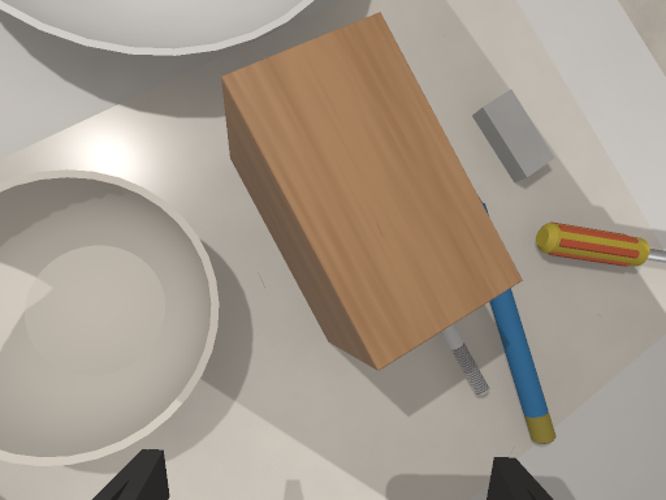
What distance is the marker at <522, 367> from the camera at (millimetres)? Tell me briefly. The camera depth at the marker at <522, 367> is 218 mm.
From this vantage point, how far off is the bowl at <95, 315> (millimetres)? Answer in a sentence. The bowl at <95, 315> appears at a camera distance of 188 mm.
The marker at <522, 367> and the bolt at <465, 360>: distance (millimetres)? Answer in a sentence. The marker at <522, 367> and the bolt at <465, 360> sit about 31 mm from each other.
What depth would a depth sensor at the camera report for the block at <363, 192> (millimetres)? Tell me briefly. The block at <363, 192> is at a depth of 135 mm.
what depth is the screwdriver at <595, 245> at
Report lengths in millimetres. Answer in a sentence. The z-distance from the camera to the screwdriver at <595, 245> is 226 mm.
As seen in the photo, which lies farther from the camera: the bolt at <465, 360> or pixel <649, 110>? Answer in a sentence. As for the bolt at <465, 360> and pixel <649, 110>, the farther away is pixel <649, 110>.
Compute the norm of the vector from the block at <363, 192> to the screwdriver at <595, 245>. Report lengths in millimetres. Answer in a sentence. From the block at <363, 192> to the screwdriver at <595, 245> it is 158 mm.
